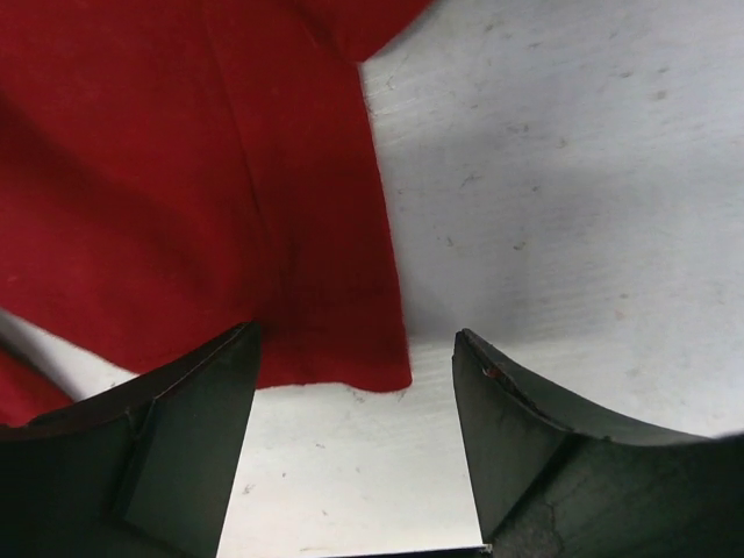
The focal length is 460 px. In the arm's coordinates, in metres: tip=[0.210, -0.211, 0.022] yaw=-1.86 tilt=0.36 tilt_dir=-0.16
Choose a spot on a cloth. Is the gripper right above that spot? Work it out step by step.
Cloth: at (192, 188)
Spot straight below the gripper: (355, 329)
Error right in the picture ≈ -0.046 m
Error up in the picture ≈ 0.049 m
Picture right, in the arm's axes = (cos(yaw), sin(yaw)) = (cos(-1.86), sin(-1.86)) = (-0.285, -0.958)
Picture up, in the arm's axes = (-sin(yaw), cos(yaw)) = (0.958, -0.285)
Move = error right · picture right + error up · picture up = -0.046 · (-0.285, -0.958) + 0.049 · (0.958, -0.285) = (0.060, 0.030) m
Goal = tip + move = (0.210, -0.211) + (0.060, 0.030) = (0.270, -0.181) m
Length of the move = √(0.060² + 0.030²) = 0.067 m
Lined up (within 0.02 m)? 0.067 ≥ 0.02, so no
